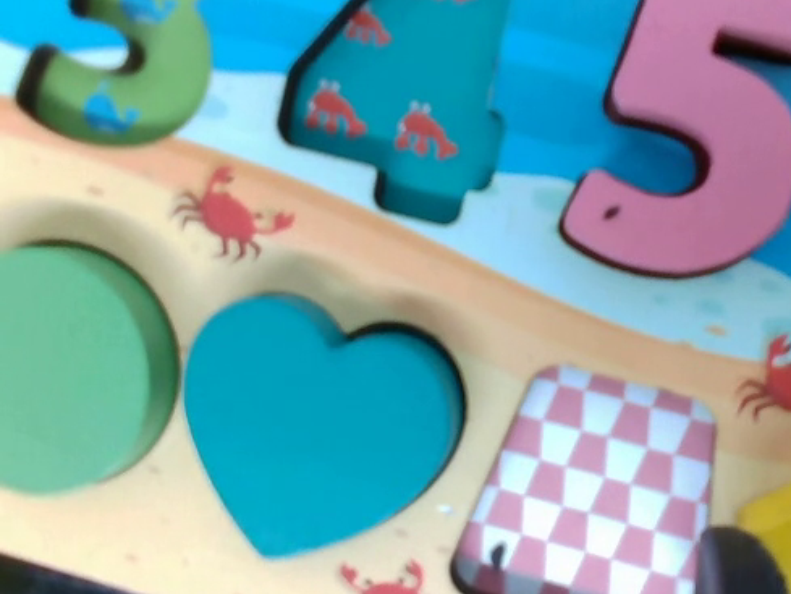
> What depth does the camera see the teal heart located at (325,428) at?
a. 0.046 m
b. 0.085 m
b
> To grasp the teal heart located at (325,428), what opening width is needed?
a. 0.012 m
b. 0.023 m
b
